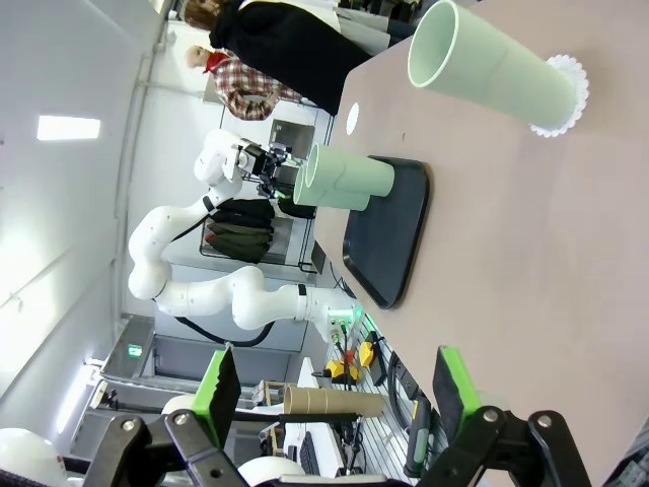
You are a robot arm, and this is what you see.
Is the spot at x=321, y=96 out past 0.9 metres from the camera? yes
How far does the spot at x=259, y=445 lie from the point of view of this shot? approx. 3.46 metres
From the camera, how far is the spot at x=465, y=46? approx. 0.24 metres
